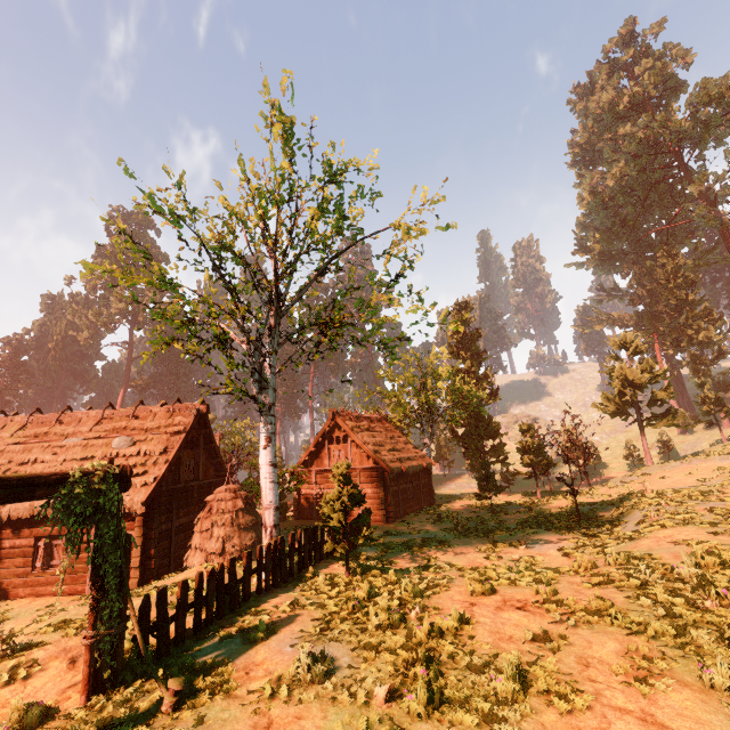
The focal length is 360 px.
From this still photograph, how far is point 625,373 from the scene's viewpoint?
2975 centimetres

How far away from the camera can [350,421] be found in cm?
2847

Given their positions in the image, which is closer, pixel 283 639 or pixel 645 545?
pixel 283 639

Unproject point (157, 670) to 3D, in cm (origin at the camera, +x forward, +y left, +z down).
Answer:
(654, 371, 547)

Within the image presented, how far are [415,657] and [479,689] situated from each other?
1204mm

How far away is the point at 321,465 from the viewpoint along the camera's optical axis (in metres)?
28.3

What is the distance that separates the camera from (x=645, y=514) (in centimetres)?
1616

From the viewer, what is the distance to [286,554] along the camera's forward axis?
39.6ft

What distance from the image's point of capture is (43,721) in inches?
216

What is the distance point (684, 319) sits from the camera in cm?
4684

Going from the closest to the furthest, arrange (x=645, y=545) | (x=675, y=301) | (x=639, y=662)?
(x=639, y=662) < (x=645, y=545) < (x=675, y=301)

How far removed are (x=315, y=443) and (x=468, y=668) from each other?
909 inches

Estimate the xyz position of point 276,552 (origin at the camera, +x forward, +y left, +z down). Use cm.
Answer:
(1136, 275, 584)

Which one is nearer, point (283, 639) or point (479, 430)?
point (283, 639)

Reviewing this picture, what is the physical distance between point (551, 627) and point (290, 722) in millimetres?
5011

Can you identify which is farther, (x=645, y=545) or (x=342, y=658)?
(x=645, y=545)

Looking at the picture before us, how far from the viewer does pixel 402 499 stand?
87.2 ft

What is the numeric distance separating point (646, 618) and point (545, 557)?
28.9 feet

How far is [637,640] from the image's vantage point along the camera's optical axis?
20.5ft

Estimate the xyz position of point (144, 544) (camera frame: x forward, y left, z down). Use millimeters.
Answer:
(14578, 8815, 7175)

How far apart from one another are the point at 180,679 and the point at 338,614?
356 cm

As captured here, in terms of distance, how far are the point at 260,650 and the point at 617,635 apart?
6542mm

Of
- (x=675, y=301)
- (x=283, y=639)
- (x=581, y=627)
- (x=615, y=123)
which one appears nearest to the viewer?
(x=581, y=627)
